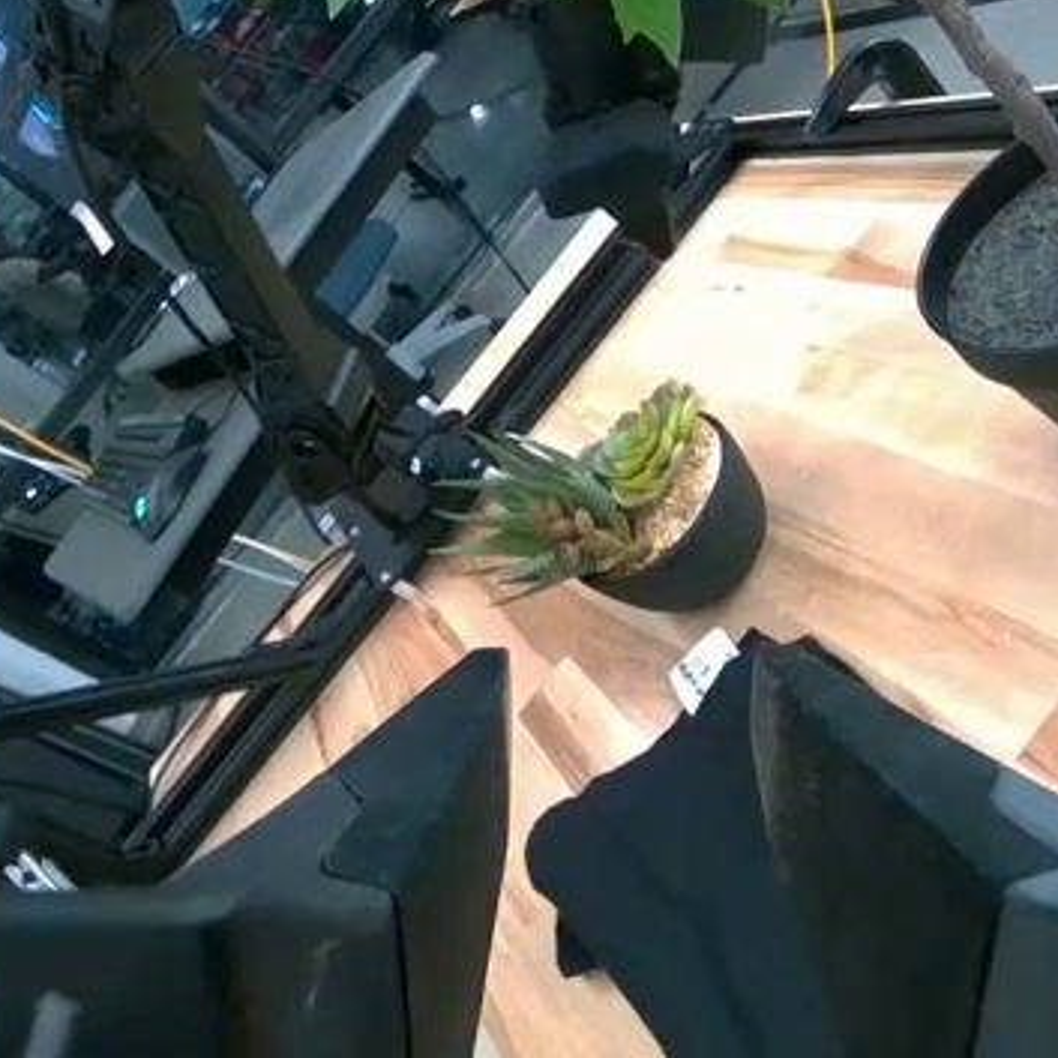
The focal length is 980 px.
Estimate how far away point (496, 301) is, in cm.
345.8
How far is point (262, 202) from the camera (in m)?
1.536
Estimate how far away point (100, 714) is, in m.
0.676
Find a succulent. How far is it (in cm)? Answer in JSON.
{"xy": [636, 457], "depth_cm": 46.5}
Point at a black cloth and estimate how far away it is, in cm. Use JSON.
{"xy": [648, 858], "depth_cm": 39.3}
